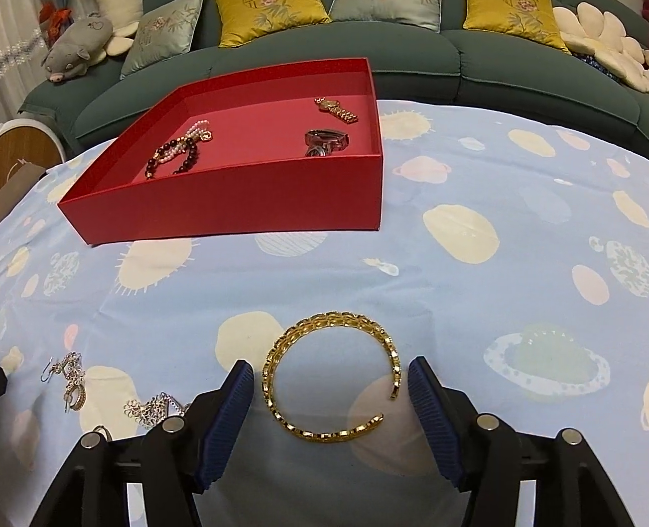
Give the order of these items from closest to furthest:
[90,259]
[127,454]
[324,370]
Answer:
1. [127,454]
2. [324,370]
3. [90,259]

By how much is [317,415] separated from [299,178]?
0.363 feet

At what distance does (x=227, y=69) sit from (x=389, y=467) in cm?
96.1

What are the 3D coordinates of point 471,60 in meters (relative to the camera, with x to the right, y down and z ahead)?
(0.386, -0.549, 0.615)

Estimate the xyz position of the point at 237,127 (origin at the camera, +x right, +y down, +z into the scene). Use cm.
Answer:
(-9.3, -14.8, 29.9)

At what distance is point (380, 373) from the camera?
0.121 meters

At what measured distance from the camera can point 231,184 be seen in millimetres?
155

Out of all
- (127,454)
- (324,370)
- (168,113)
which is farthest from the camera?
(168,113)

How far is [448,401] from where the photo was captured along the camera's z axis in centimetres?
8.2

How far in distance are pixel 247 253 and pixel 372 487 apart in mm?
137

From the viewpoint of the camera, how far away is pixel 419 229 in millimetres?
170

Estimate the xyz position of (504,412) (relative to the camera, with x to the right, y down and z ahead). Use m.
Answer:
(0.075, 0.061, 0.100)

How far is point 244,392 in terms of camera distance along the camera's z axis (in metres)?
0.104

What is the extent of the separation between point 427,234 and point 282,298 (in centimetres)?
8.8

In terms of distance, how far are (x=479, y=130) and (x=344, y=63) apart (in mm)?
165

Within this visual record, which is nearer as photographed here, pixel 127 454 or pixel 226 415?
pixel 127 454

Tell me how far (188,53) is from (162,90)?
11.88 inches

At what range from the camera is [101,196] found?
0.534 feet

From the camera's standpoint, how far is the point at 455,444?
64mm

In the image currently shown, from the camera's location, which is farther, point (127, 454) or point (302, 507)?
point (302, 507)

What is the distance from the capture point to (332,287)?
0.151m

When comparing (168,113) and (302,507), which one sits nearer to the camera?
(302,507)

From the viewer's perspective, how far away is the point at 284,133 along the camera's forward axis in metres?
0.271
